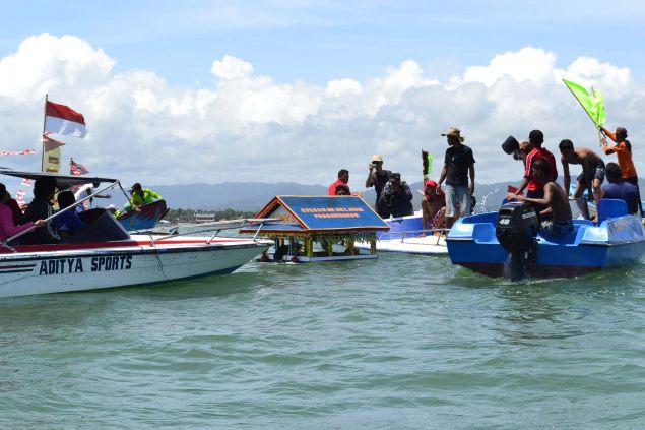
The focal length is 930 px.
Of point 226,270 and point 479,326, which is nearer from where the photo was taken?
point 479,326

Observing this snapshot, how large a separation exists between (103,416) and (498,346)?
13.0 ft

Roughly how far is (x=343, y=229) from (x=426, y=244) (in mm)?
2355

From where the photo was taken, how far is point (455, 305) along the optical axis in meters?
11.8

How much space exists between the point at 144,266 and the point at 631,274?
24.0 feet

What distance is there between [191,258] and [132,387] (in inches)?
260

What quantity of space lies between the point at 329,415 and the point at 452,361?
1.89 metres

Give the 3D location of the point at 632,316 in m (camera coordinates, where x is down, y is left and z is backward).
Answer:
(1.16, -3.53, -10.56)

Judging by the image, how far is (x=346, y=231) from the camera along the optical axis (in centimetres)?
1827

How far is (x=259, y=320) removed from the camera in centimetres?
1094

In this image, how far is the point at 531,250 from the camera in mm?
13242

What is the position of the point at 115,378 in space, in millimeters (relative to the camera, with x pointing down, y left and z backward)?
(1420, 1799, -8047)

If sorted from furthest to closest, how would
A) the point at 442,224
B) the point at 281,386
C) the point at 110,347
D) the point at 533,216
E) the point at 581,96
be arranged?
the point at 442,224
the point at 581,96
the point at 533,216
the point at 110,347
the point at 281,386

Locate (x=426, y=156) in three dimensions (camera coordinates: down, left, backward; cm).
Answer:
(-155, -273, -2441)

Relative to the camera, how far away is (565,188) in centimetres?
1484

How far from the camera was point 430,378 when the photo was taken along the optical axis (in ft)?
25.6

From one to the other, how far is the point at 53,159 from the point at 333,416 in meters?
17.1

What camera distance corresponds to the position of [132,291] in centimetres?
1366

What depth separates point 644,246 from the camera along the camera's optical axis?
15.1 meters

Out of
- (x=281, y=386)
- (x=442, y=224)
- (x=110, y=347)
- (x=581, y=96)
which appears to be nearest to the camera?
(x=281, y=386)

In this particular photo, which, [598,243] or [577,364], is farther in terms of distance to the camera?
[598,243]

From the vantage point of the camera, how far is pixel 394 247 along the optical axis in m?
20.2

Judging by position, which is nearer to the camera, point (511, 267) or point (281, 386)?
point (281, 386)
